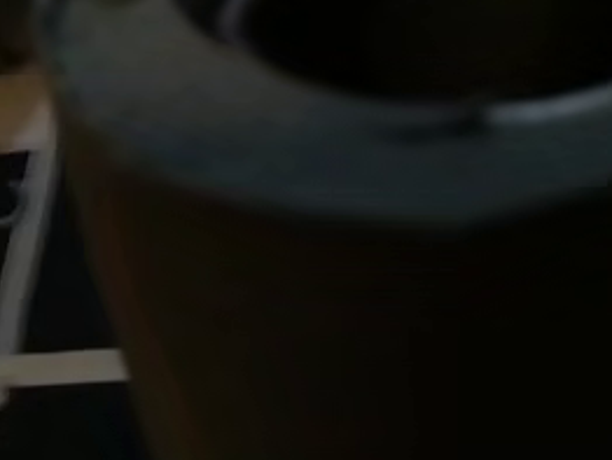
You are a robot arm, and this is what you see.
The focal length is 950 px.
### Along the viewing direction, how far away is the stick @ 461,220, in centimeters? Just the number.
5.0

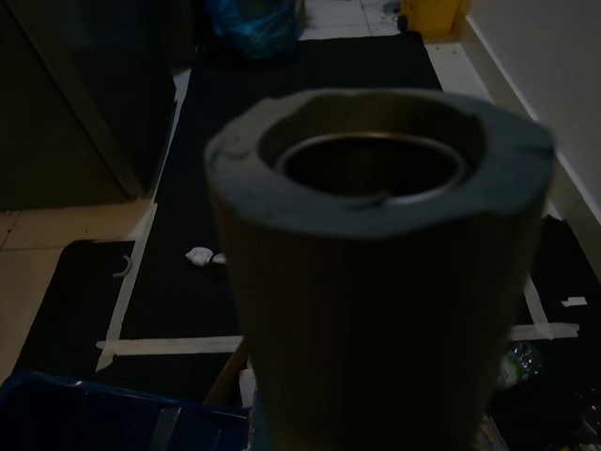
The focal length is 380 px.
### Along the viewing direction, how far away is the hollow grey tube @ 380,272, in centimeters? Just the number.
6.1

